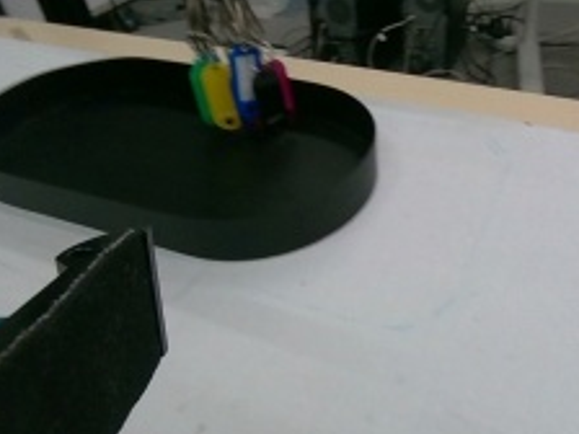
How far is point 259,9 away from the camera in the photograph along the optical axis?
2.557m

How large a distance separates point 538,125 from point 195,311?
272 millimetres

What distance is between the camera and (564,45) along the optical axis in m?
1.902

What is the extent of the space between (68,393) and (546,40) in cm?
220.8

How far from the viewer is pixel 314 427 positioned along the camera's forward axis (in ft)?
0.752

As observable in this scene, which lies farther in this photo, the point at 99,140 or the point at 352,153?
the point at 99,140

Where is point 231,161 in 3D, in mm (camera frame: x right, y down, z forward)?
(-38, -37, 389)

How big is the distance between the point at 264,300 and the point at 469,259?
108 millimetres

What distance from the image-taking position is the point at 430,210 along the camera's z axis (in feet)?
1.051

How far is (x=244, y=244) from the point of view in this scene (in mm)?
305

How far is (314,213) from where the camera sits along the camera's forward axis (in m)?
0.302

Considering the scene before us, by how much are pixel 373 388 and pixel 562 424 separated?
7.8 cm

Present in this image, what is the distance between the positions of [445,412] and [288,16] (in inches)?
95.24

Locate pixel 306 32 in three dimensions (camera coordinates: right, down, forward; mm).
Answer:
(75, -748, 2295)

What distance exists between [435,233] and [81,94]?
0.325m

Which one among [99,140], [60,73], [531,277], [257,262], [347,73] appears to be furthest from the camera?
[347,73]

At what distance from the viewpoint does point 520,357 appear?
23.5cm

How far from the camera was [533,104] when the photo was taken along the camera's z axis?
1.369 feet

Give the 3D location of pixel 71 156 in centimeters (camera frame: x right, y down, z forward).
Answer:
(-15.3, -4.3, 42.4)

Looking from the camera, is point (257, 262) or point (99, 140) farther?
point (99, 140)

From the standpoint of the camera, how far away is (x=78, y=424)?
7.3 centimetres

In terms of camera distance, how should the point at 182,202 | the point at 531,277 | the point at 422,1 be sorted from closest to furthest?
1. the point at 531,277
2. the point at 182,202
3. the point at 422,1

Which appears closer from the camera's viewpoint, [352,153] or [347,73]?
[352,153]
